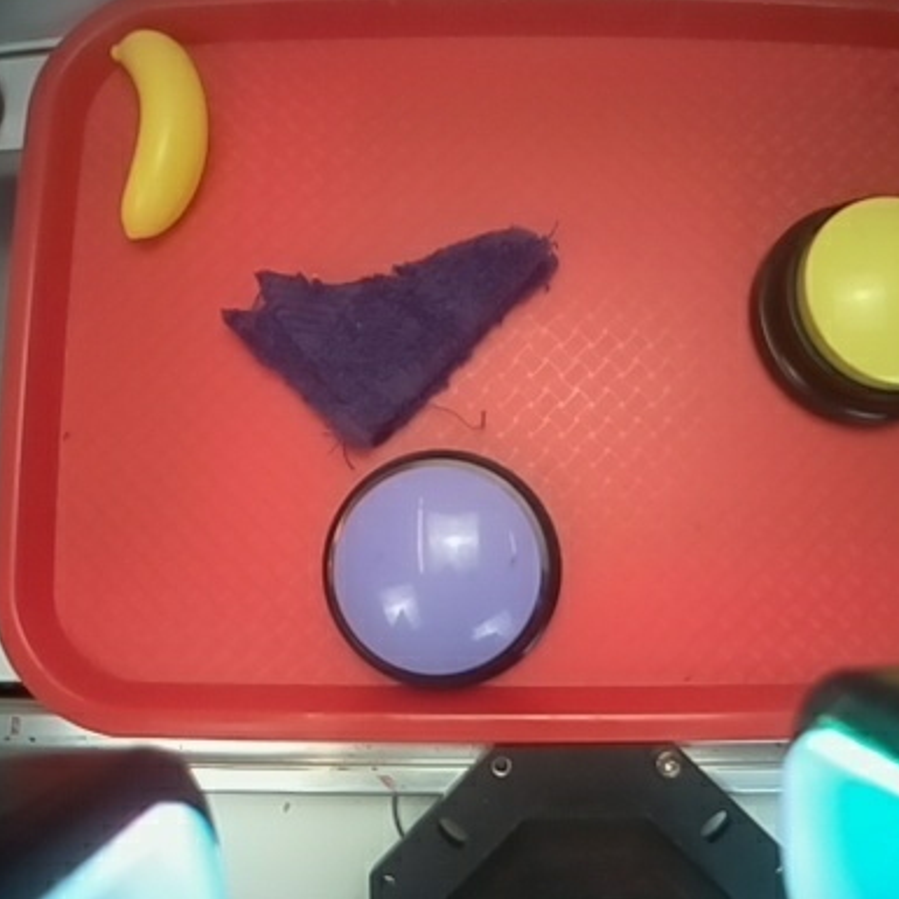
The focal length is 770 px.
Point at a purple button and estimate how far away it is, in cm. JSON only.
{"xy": [444, 563], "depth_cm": 25.4}
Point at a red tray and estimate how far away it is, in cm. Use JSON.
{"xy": [61, 601], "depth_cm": 28.5}
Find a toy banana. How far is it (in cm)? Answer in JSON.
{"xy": [159, 127], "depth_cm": 28.6}
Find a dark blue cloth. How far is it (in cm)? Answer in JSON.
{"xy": [388, 332], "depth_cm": 27.9}
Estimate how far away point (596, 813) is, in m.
0.27
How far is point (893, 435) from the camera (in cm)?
29.5
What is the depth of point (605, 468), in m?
0.29
